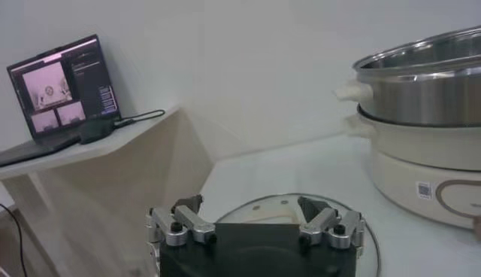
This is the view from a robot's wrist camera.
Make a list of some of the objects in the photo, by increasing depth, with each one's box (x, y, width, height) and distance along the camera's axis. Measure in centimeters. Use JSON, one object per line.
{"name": "stainless steel steamer pot", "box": [336, 26, 145, 101], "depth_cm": 27.1}
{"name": "white electric cooker", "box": [335, 26, 146, 206], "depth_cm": 29.7}
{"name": "black laptop", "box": [0, 35, 120, 131], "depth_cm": 76.3}

